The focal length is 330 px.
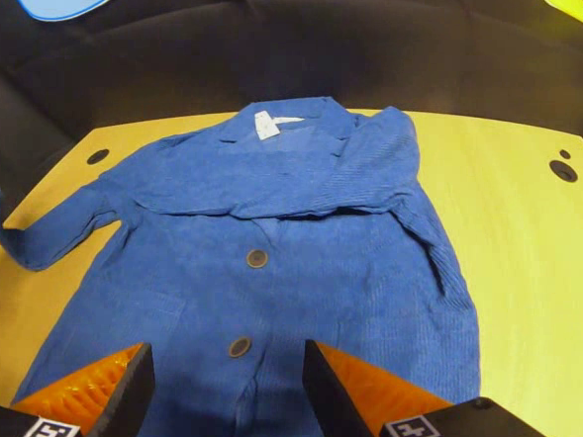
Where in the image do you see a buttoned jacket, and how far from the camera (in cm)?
(252, 301), 26.5 cm

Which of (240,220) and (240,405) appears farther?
(240,220)

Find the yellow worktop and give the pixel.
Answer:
[559, 280]

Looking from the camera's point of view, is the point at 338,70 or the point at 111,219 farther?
the point at 338,70

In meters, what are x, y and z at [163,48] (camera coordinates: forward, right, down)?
(0.454, -0.207, -0.348)

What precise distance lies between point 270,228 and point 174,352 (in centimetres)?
16.9

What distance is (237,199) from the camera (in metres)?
0.363

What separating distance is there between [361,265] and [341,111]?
324 mm

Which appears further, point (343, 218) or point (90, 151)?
point (90, 151)

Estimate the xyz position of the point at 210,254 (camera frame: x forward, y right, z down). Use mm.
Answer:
(312, -82, 42)

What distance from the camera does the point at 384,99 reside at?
1.641ft

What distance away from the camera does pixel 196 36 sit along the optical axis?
0.433 m

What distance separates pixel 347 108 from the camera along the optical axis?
0.531m

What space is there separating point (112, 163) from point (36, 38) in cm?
39.1

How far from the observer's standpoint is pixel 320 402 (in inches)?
4.44

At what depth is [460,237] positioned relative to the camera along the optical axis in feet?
0.995

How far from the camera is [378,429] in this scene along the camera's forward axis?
75 mm

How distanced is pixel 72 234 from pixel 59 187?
19.5cm

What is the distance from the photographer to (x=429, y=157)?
407mm
